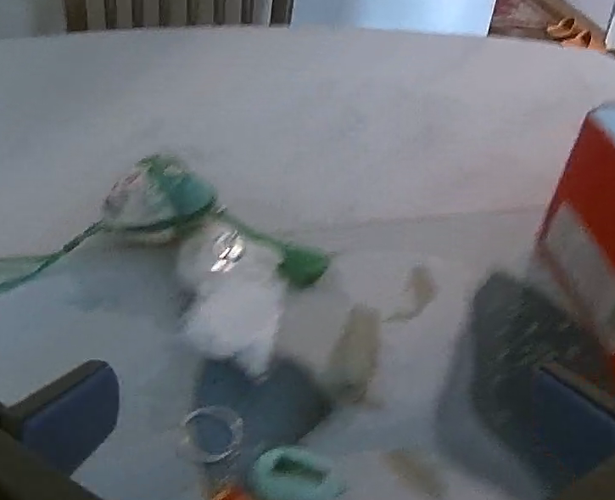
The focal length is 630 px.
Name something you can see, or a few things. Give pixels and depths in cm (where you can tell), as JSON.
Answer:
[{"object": "table", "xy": [1, 116], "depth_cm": 46.3}, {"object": "teal-topped clear ball", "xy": [154, 199]}, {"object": "green net", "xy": [35, 261]}, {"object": "clear ring", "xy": [215, 431]}, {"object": "white bottle", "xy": [226, 295], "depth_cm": 32.9}, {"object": "small teal case", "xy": [299, 477], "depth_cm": 26.6}]

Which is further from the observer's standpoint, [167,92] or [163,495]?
[167,92]

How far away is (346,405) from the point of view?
31.4 centimetres

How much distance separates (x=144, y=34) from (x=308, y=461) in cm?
45.9

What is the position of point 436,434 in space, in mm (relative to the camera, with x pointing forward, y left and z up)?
(305, -64, -93)

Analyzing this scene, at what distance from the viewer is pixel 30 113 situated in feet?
1.543

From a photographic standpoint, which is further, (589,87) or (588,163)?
(589,87)

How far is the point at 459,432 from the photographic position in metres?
0.306

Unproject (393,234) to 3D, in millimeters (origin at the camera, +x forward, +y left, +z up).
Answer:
(410, -56, 10)

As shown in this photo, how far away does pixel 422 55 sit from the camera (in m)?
0.602

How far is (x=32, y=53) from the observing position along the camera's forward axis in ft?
1.766

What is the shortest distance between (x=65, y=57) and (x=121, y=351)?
0.338 m

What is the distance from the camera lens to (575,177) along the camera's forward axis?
362mm

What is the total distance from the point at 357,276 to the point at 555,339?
126mm

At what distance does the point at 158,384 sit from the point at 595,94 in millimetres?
520

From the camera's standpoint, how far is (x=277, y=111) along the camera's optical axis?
50.1 centimetres

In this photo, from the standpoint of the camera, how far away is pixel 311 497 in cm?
25.6
